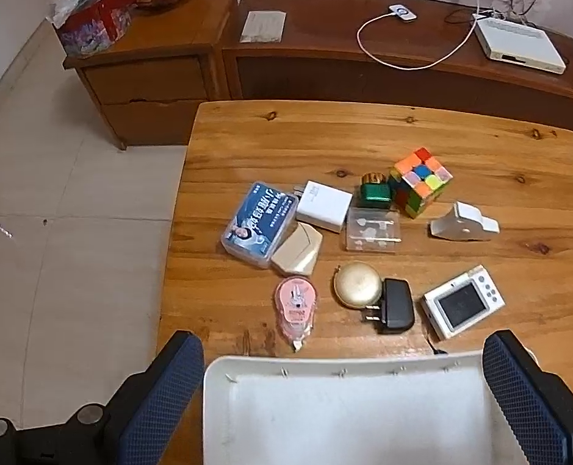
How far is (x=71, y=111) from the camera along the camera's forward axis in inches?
56.51

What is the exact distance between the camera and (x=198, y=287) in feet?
1.368

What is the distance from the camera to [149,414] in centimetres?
8.2

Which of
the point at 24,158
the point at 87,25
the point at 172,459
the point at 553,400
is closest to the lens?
the point at 553,400

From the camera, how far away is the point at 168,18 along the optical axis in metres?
0.930

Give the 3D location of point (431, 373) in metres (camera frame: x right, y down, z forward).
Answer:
(0.152, 0.153, 0.361)

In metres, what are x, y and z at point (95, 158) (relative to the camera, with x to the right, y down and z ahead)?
(-0.752, -0.281, 1.309)

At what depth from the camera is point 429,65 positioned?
0.982 metres

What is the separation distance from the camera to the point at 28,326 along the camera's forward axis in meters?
1.042

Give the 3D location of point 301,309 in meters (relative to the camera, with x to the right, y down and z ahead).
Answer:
(0.014, 0.081, 0.386)

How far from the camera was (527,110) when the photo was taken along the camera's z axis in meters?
1.089

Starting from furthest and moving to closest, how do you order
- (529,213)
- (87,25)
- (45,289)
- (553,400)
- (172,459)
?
(45,289) > (87,25) > (529,213) > (172,459) > (553,400)

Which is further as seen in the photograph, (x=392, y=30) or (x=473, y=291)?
(x=392, y=30)

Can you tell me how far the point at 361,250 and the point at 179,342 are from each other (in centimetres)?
34.2

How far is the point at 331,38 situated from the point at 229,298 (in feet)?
3.016

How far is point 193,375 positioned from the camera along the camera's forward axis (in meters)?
0.108

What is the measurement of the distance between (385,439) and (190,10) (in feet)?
3.692

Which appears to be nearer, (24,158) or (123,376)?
(123,376)

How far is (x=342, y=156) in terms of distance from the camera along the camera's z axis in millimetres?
484

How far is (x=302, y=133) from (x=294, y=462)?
40.8cm

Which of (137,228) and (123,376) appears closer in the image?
(123,376)

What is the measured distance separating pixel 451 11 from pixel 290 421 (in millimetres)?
1385

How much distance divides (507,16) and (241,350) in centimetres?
148.0
